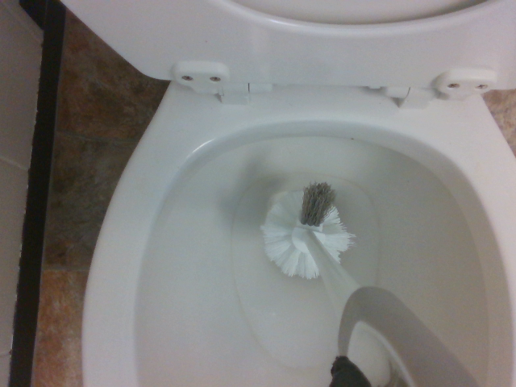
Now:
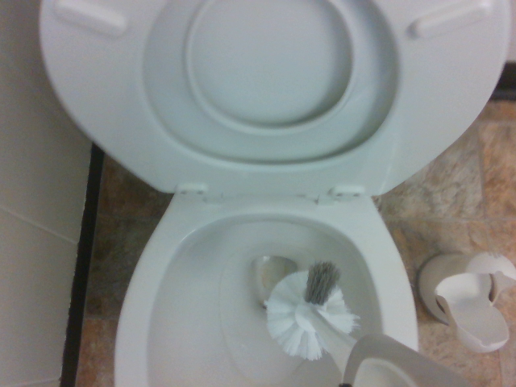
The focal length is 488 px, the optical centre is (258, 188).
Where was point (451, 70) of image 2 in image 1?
out of view
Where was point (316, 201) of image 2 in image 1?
[401, 102]
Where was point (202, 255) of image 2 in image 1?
[209, 187]
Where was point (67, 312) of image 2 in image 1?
[17, 262]
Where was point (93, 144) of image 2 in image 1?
[45, 35]
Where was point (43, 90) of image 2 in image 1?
out of view
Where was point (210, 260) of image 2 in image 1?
[219, 194]
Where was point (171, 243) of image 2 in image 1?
[166, 166]
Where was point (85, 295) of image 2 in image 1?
[42, 239]
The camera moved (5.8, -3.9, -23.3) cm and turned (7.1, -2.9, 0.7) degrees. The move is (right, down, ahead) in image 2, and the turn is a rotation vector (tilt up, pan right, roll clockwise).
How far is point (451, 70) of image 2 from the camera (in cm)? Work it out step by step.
In image 1: out of view, so can't triangulate
Estimated depth ~ 38.1 cm
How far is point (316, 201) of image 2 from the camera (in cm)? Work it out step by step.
In image 1: (401, 102)
Lens distortion: small
Corrected for the turn = (401, 102) rotated by (-7.1, 2.9, -0.7) degrees = (425, 161)
Shift in x = 425 - 316 = 109 px
Pixels from centre = 425 - 258 = 167 px
Depth = (focal length * move right - pixels from centre * move ahead) / shift = (488 * 5.8 - 167 * (-23.3)) / 109 = (2830.4 - (-3891.1)) / 109 = 6721.5 / 109 = 61.7 cm
